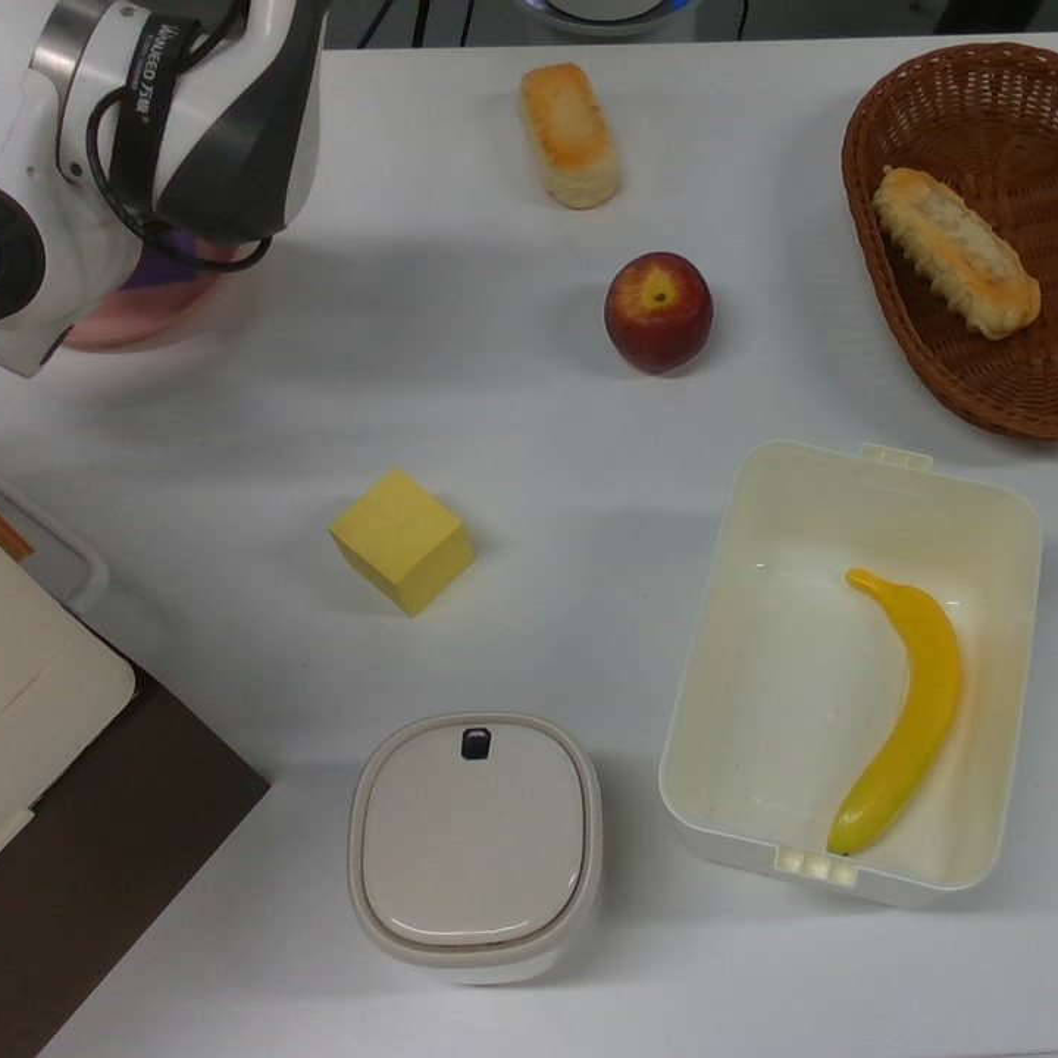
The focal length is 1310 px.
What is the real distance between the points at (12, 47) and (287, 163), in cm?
13.1
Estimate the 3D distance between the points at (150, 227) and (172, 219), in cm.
17.7
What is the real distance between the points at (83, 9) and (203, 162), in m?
0.089
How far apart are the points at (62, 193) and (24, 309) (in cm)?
6.4
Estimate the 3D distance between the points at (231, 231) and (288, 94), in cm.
7.7
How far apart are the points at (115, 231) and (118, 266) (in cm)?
2.3
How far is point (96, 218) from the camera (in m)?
0.686
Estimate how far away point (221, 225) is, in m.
0.673
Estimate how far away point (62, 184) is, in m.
0.655
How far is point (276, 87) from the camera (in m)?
0.660
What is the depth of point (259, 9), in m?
0.659
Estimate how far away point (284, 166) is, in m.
0.667
